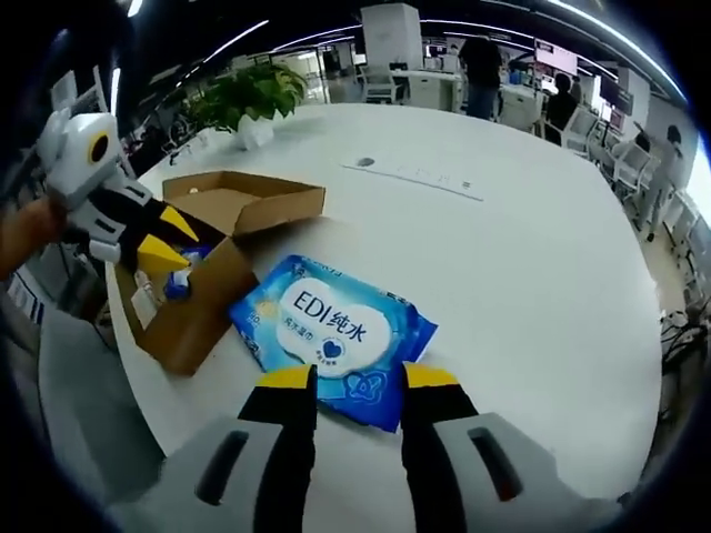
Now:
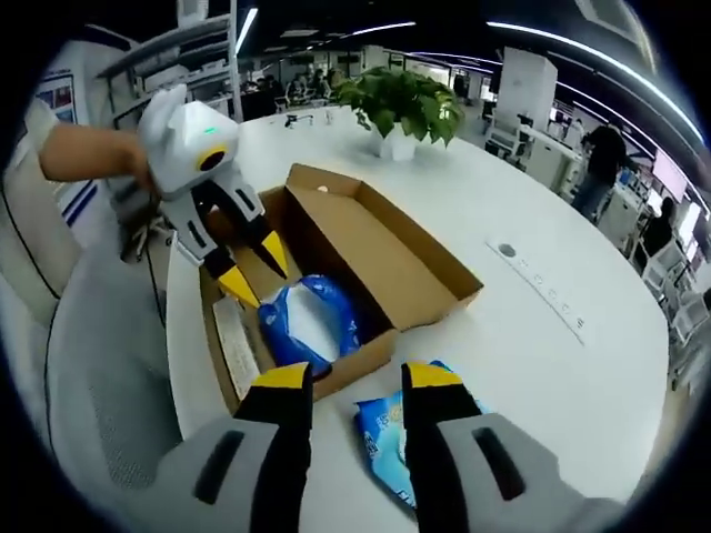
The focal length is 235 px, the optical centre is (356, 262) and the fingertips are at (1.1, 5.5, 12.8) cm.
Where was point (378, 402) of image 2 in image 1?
[242, 303]
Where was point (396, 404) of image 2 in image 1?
[261, 301]
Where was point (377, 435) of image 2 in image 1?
[252, 333]
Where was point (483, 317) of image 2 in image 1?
[345, 215]
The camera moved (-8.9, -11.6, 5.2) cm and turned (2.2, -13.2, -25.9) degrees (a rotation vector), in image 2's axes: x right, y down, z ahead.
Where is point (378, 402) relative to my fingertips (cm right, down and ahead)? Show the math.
Match in image 1: (242, 303)
Lens distortion: too large to triangulate
Depth ≈ 17.9 cm
Right of the camera ≈ 1.9 cm
Down from the camera ≈ 12.3 cm
From the fingertips = (right, down, depth) − fingertips = (1.9, 12.3, 17.9) − (1.1, 5.5, 12.8) = (0.8, 6.8, 5.1) cm
Between the fingers? no
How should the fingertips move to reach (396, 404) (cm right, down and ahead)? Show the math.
Match in image 1: (261, 301)
Lens distortion: too large to triangulate
Depth ≈ 18.1 cm
Right of the camera ≈ 3.6 cm
Down from the camera ≈ 12.8 cm
From the fingertips = (right, down, depth) − fingertips = (3.6, 12.8, 18.1) − (1.1, 5.5, 12.8) = (2.5, 7.3, 5.3) cm
Between the fingers? no
